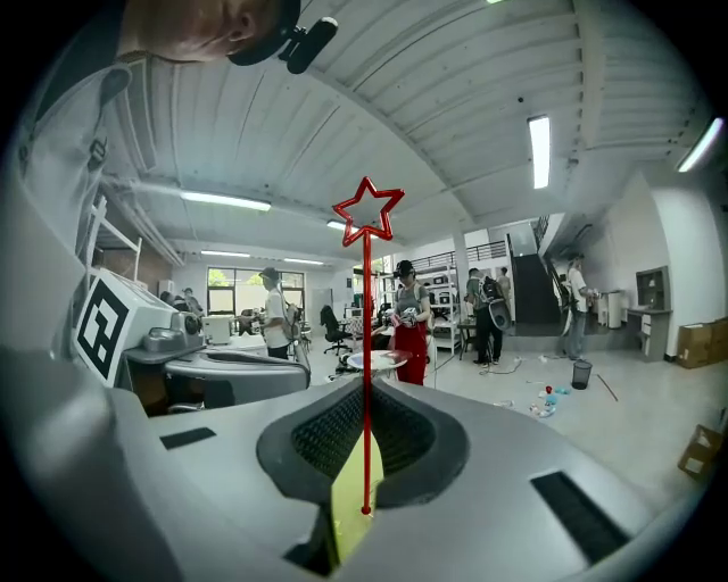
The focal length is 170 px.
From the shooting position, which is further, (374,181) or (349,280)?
(349,280)

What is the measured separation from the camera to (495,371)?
217.0 cm

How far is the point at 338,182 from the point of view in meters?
2.305

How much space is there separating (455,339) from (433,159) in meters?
3.500

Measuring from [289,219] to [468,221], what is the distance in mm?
3917

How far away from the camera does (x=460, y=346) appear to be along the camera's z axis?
3.651 metres

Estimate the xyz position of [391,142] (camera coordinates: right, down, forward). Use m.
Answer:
(0.295, -1.727, 1.608)

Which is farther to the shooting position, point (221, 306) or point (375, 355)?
point (221, 306)

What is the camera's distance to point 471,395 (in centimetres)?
171.6

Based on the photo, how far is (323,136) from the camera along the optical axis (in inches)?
58.60

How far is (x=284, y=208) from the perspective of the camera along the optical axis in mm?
2549

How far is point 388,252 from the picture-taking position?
5180mm

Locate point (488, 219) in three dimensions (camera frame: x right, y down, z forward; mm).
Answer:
(2688, -1590, 3161)

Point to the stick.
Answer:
(366, 340)

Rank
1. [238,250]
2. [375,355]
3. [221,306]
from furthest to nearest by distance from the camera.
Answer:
1. [221,306]
2. [238,250]
3. [375,355]

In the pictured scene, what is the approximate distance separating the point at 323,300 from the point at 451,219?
459.9 centimetres

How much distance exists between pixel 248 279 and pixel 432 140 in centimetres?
630.7

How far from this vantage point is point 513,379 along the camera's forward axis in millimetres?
1796
